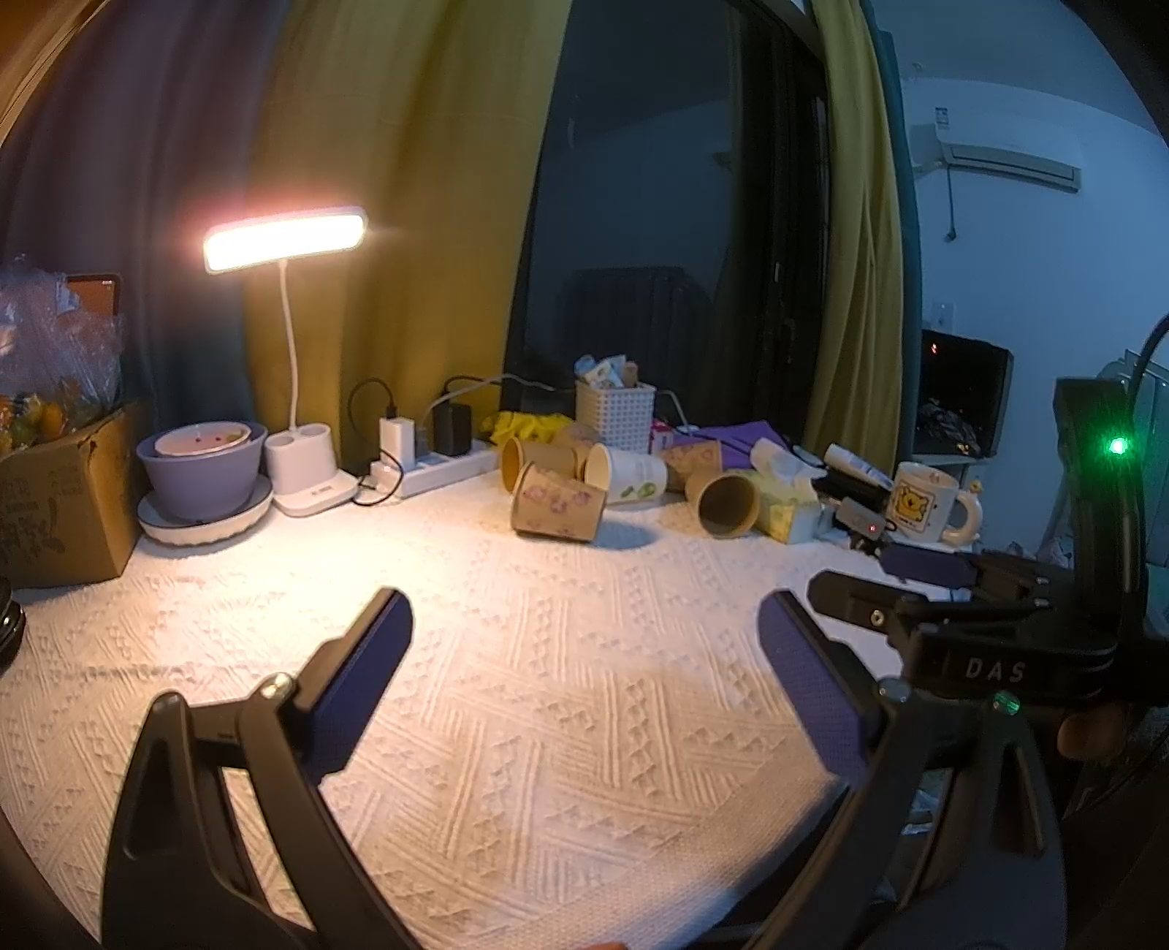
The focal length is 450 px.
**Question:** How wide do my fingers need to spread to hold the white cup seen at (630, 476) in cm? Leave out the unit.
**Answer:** 6.0

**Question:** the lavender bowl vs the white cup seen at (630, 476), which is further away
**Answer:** white cup

